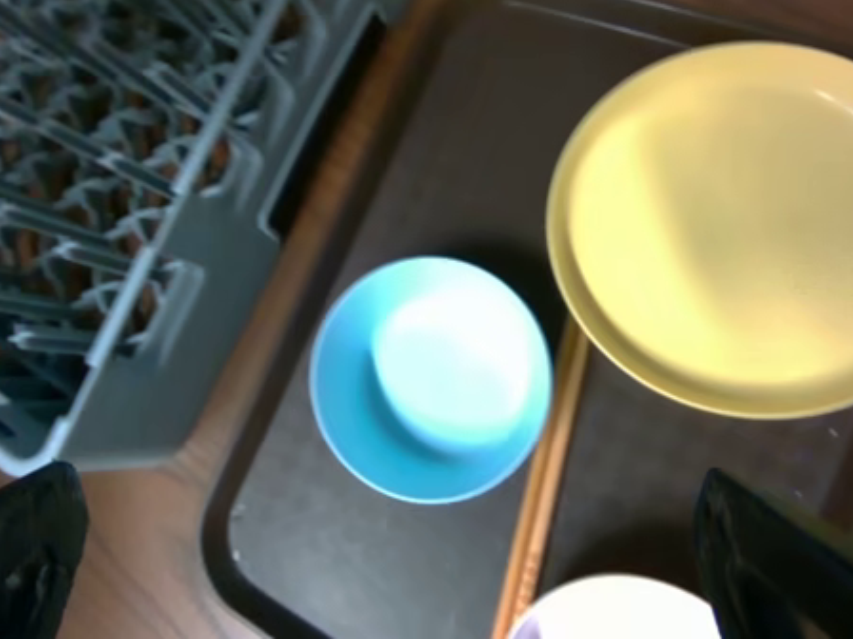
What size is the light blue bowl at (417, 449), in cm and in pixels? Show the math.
Real size ≈ 12.2 cm
Opposite edges: (344, 293), (517, 466)
Size in the image = √((517 - 344)² + (466 - 293)²) = 245 px
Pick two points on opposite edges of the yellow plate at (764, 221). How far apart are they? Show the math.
Real size ≈ 18.6 cm
Opposite edges: (764, 44), (764, 417)
Size in the image = 417 - 44 = 373 px
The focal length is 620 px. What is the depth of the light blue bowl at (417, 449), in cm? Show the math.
Depth = focal length · real size / size in the image = 620 · 12.2 / 245 = 30.9 cm
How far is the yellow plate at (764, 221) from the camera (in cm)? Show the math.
Depth = focal length · real size / size in the image = 620 · 18.6 / 373 = 30.9 cm
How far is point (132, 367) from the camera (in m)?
0.323
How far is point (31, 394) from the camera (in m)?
0.387
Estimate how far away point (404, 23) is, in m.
0.389
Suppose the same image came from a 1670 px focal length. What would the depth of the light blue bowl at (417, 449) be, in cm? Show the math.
Depth = focal length · real size / size in the image = 1670 · 12.2 / 245 = 83.2 cm
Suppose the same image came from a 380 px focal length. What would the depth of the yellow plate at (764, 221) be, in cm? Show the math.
Depth = focal length · real size / size in the image = 380 · 18.6 / 373 = 18.9 cm
